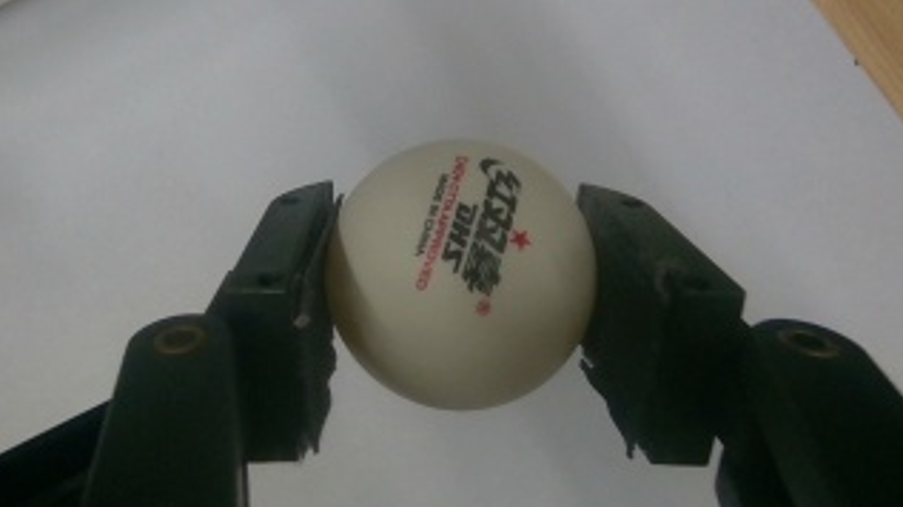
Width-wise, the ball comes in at 3.8 centimetres.
